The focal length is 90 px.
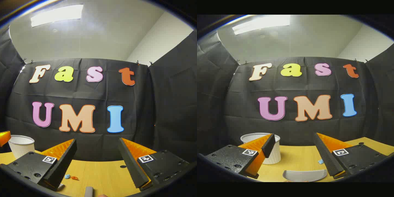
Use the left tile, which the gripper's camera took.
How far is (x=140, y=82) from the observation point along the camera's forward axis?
1.04 metres

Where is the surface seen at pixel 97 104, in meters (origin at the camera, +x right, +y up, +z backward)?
(-0.007, -0.072, -0.867)

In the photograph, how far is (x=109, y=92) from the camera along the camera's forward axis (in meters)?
0.94

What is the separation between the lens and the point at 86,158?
0.65 m

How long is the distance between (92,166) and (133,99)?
879 millimetres

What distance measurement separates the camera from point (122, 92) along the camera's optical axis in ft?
3.14

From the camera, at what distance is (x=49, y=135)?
688mm

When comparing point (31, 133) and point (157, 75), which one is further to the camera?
point (157, 75)

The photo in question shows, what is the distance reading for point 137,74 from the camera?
1123mm

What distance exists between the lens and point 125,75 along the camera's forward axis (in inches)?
42.59

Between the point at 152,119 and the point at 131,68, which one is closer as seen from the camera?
the point at 152,119

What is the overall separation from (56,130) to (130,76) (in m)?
1.14

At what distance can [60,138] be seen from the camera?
697mm

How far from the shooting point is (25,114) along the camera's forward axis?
2.398ft

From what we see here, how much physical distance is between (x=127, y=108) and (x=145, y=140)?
0.46 metres

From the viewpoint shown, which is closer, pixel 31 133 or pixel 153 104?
pixel 31 133

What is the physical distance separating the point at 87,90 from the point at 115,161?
2.955ft

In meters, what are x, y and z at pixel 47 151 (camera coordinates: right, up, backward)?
(-0.072, -0.084, -0.086)

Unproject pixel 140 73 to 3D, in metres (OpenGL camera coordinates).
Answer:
(0.611, 0.422, -1.128)

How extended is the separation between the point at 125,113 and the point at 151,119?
0.34 metres

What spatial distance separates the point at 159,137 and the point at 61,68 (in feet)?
5.01
